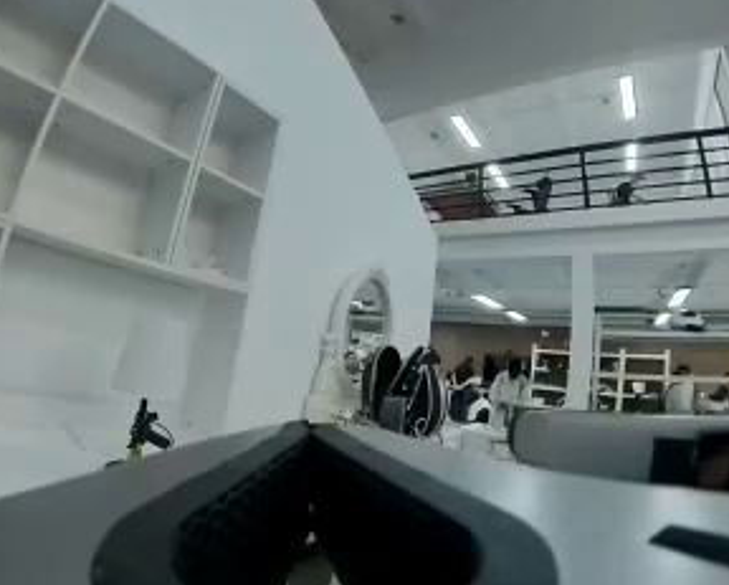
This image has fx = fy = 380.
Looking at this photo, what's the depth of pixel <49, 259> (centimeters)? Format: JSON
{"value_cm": 88.6}
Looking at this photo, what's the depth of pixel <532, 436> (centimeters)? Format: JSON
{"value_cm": 16.4}
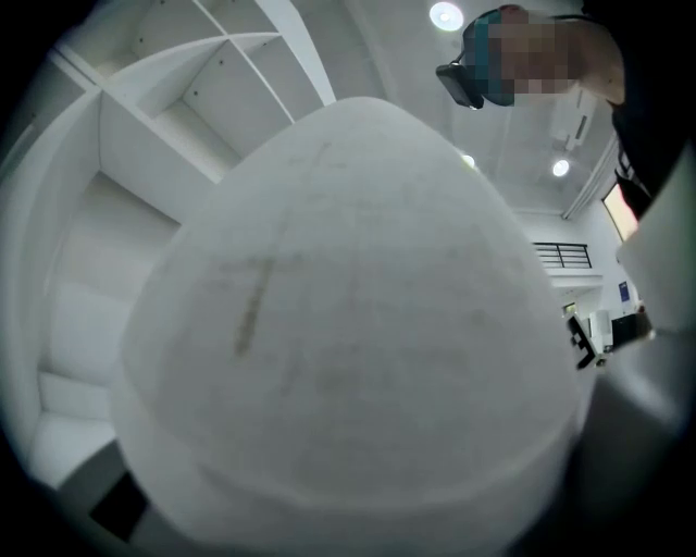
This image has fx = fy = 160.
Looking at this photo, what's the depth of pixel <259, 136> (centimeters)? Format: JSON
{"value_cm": 38.7}
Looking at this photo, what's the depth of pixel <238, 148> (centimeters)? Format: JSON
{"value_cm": 41.8}
